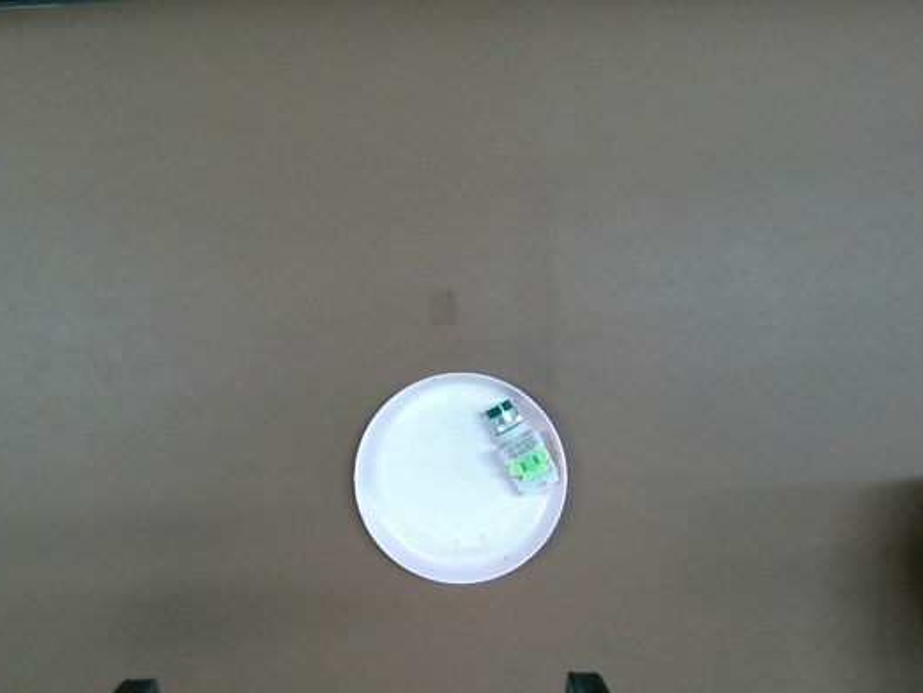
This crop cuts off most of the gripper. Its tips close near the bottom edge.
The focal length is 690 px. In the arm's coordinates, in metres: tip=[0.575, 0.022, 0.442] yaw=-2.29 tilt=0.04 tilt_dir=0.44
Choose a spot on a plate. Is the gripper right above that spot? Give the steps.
Plate: pixel (442, 508)
Spot straight below the gripper: (420, 467)
Gap right in the image ~ 0.019 m
Gap up in the image ~ -0.037 m
Image right, in the arm's axes = (cos(yaw), sin(yaw)) = (cos(-2.29), sin(-2.29)) = (-0.659, -0.752)
Image up, in the arm's axes = (-sin(yaw), cos(yaw)) = (0.752, -0.659)
Move = gap right * image right + gap up * image up = 0.019 * (-0.659, -0.752) + (-0.037) * (0.752, -0.659) = (-0.040, 0.010) m
New position = tip + move = (0.575, 0.022) + (-0.040, 0.010) = (0.535, 0.032) m
Length of the move = sqrt((-0.040)**2 + 0.010**2) = 0.041 m
Lined up (within 0.02 m)? 0.041 >= 0.02, so no
